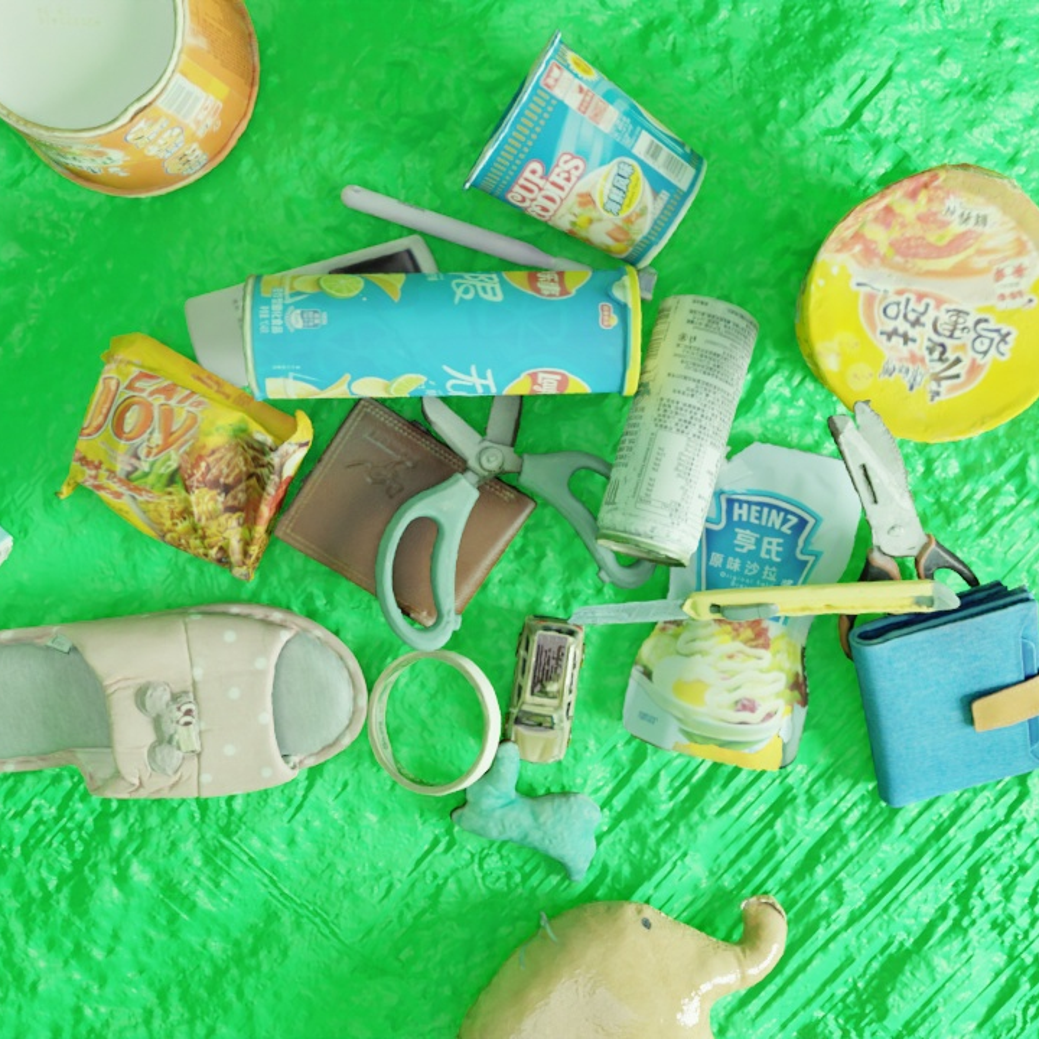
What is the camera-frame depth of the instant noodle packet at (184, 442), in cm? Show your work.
Opposite edges: (87, 409), (283, 497)
Real size across the view: about 12.4 cm
Apparent size = sqrt((283 - 87)^2 + (497 - 409)^2) = 215 px
Focal length: about 1320 px
Depth = focal length * real size / apparent size = 1320 * 12.4 / 215 = 76.1 cm
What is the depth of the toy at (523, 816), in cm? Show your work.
Opposite edges: (467, 788), (588, 867)
Real size across the view: about 8.7 cm
Apparent size = sqrt((588 - 467)^2 + (867 - 788)^2) = 145 px
Depth = focal length * real size / apparent size = 1320 * 8.7 / 145 = 79.2 cm
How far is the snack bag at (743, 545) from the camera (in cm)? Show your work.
Opposite edges: (787, 447), (700, 757)
Real size across the view: about 19.1 cm
Apparent size = sqrt((787 - 700)^2 + (757 - 447)^2) = 322 px
Depth = focal length * real size / apparent size = 1320 * 19.1 / 322 = 78.3 cm
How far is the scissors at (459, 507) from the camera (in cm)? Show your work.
Opposite edges: (373, 565), (654, 565)
Real size across the view: about 16.2 cm
Apparent size = 654 - 373 = 281 px
Depth = focal length * real size / apparent size = 1320 * 16.2 / 281 = 76.1 cm
